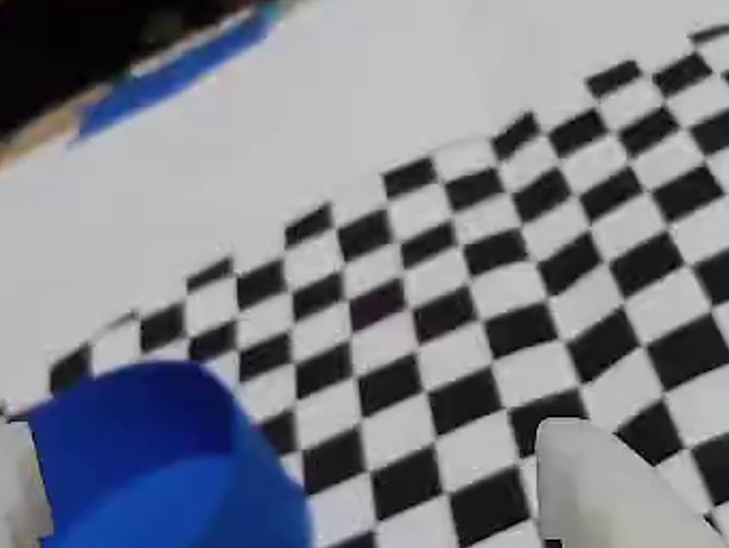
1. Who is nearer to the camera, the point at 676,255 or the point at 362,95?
The point at 676,255.
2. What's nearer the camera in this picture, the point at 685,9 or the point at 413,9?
The point at 685,9.
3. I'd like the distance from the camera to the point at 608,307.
About 12.5 in.
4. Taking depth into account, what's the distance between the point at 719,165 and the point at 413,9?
About 8.9 in.
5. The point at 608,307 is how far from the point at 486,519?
About 2.9 in.
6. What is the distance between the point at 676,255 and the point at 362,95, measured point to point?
About 7.9 in.
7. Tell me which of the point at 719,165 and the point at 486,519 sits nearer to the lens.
The point at 486,519.
